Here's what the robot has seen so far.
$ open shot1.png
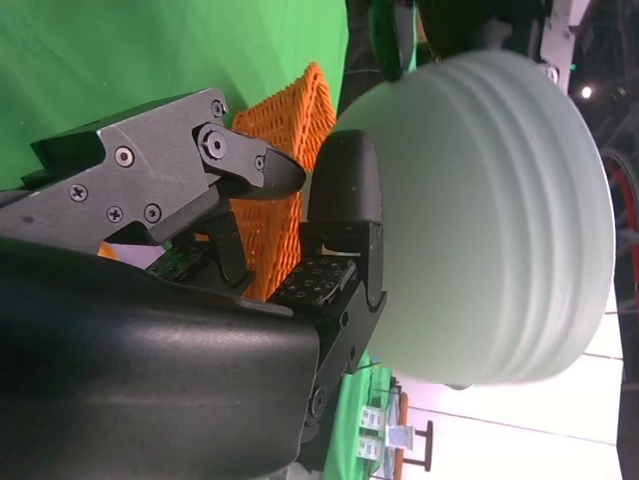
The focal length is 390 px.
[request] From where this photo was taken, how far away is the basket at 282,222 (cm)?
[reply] 27.6 cm
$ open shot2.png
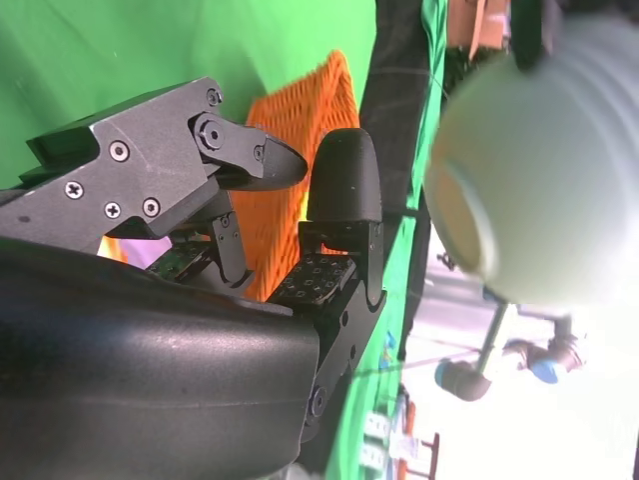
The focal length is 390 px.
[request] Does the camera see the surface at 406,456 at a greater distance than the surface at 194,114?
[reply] yes
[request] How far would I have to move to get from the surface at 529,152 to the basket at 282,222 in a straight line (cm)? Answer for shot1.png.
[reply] 17.2 cm
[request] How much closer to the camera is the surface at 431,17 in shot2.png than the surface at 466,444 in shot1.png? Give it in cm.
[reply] 61.0 cm
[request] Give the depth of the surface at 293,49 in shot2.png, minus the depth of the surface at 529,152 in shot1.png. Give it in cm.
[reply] 29.9 cm
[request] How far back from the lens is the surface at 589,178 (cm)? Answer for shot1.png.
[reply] 14.1 cm
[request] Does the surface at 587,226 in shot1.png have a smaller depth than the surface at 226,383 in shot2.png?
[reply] no
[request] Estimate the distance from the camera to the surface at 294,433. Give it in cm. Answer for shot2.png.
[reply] 9.5 cm
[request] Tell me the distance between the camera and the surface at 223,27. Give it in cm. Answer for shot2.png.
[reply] 31.0 cm
